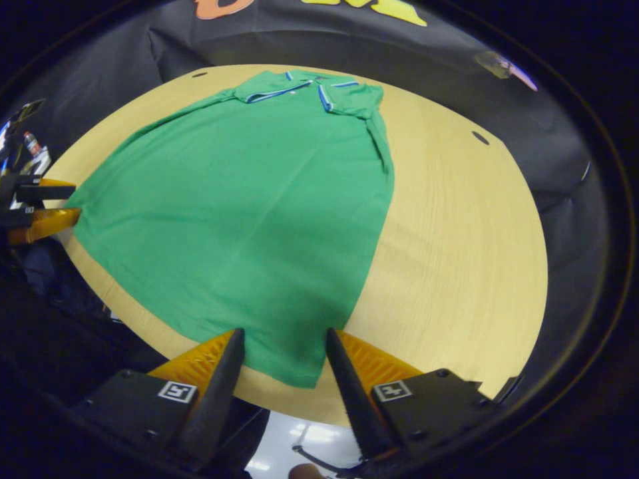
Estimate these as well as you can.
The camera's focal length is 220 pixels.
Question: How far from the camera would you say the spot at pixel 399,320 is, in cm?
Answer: 14.7 cm

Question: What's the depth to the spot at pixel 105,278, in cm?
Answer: 12.1 cm

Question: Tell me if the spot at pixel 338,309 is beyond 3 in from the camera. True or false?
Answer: True

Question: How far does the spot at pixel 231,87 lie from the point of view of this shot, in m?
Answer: 0.318 m

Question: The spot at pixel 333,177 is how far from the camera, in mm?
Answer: 203 mm

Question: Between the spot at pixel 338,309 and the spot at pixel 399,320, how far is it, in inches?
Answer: 2.0 in

